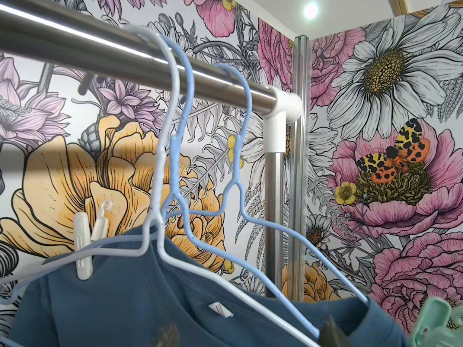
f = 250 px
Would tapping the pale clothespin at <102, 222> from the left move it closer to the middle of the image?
Yes.
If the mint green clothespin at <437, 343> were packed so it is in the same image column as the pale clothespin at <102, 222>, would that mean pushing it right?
No.
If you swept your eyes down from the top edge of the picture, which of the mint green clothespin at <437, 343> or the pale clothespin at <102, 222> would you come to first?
The pale clothespin.
